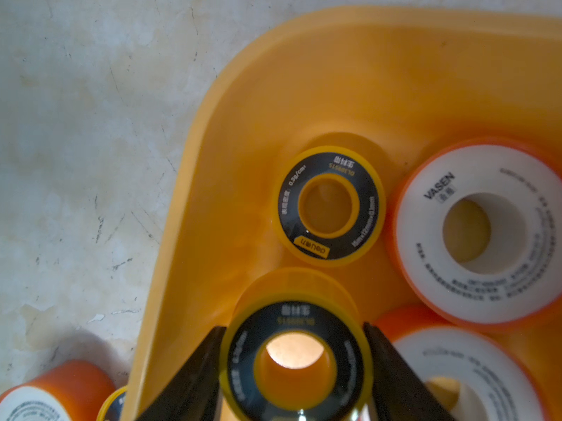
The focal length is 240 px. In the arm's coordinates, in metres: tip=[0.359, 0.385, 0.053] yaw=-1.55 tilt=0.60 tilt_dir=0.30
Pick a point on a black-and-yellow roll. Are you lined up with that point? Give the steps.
Black-and-yellow roll: at (294, 300)
Where the gripper would land if lowered straight down: (286, 340)
Offset right in the image ≈ 0.007 m
Offset up in the image ≈ 0.021 m
Image right, in the arm's axes = (cos(yaw), sin(yaw)) = (cos(-1.55), sin(-1.55)) = (0.021, -1.000)
Image up, in the arm's axes = (-sin(yaw), cos(yaw)) = (1.000, 0.021)
Move = offset right * image right + offset up * image up = 0.007 * (0.021, -1.000) + 0.021 * (1.000, 0.021) = (0.021, -0.007) m
New position = tip + move = (0.359, 0.385) + (0.021, -0.007) = (0.380, 0.378) m
Distance to move = sqrt(0.021^2 + (-0.007)^2) = 0.022 m
Lined up (within 0.02 m)? 0.022 >= 0.02, so no
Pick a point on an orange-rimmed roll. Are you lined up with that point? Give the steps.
Orange-rimmed roll: at (65, 395)
Where the gripper would land if lowered straight down: (286, 340)
Offset right in the image ≈ -0.119 m
Offset up in the image ≈ -0.040 m
Image right, in the arm's axes = (cos(yaw), sin(yaw)) = (cos(-1.55), sin(-1.55)) = (0.021, -1.000)
Image up, in the arm's axes = (-sin(yaw), cos(yaw)) = (1.000, 0.021)
Move = offset right * image right + offset up * image up = -0.119 * (0.021, -1.000) + (-0.040) * (1.000, 0.021) = (-0.042, 0.118) m
New position = tip + move = (0.359, 0.385) + (-0.042, 0.118) = (0.317, 0.503) m
Distance to move = sqrt((-0.042)^2 + 0.118^2) = 0.125 m
Lined up (within 0.02 m)? 0.125 >= 0.02, so no
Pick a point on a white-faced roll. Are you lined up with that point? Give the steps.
White-faced roll: at (487, 293)
Where the gripper would land if lowered straight down: (286, 340)
Offset right in the image ≈ 0.079 m
Offset up in the image ≈ 0.018 m
Image right, in the arm's axes = (cos(yaw), sin(yaw)) = (cos(-1.55), sin(-1.55)) = (0.021, -1.000)
Image up, in the arm's axes = (-sin(yaw), cos(yaw)) = (1.000, 0.021)
Move = offset right * image right + offset up * image up = 0.079 * (0.021, -1.000) + 0.018 * (1.000, 0.021) = (0.020, -0.079) m
New position = tip + move = (0.359, 0.385) + (0.020, -0.079) = (0.379, 0.306) m
Distance to move = sqrt(0.020^2 + (-0.079)^2) = 0.081 m
Lined up (within 0.02 m)? 0.081 >= 0.02, so no
